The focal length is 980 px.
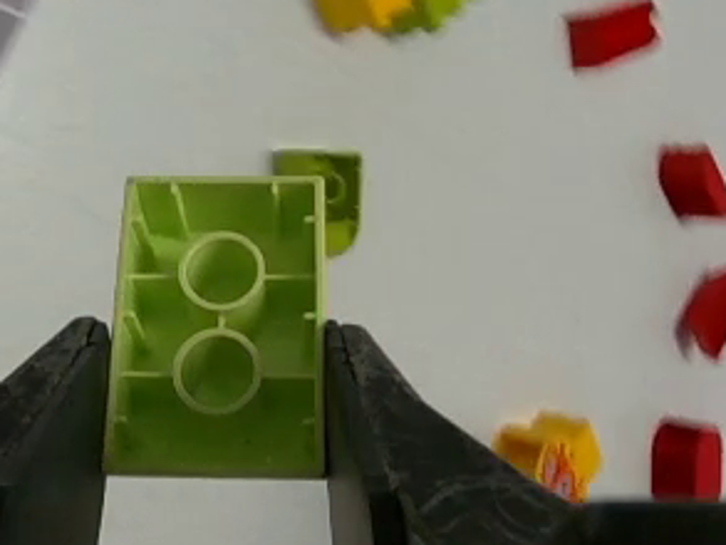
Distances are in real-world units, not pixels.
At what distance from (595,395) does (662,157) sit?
16.5 cm

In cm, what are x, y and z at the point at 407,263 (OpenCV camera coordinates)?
(2.1, -0.5, 48.7)

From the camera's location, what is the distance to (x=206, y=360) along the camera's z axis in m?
0.141

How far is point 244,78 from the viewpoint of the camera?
40.0cm

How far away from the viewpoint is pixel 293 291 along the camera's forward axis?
147mm

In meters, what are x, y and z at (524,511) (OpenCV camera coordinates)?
(0.013, 0.019, 0.080)

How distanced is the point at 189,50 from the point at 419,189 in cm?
15.3

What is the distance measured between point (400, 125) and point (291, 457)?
0.351 meters

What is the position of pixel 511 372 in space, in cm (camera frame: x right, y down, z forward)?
(8.2, 5.6, 56.2)

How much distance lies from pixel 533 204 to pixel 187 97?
247 mm

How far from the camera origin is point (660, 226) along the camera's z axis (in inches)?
26.45

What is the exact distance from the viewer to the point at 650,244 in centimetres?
66.3

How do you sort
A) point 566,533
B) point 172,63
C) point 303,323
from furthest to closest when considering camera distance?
point 172,63, point 303,323, point 566,533

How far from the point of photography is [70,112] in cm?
34.3

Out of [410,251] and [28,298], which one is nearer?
[28,298]

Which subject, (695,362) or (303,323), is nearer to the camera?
(303,323)

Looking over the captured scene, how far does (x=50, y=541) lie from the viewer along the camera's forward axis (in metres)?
0.100

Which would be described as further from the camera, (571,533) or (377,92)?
(377,92)

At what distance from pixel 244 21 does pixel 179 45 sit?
1.39 inches

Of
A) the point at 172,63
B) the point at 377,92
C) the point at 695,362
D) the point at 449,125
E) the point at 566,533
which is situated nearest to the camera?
the point at 566,533

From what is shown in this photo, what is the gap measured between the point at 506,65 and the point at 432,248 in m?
0.113

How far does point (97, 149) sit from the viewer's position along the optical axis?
1.157ft

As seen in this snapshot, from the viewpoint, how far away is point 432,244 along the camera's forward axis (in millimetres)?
499
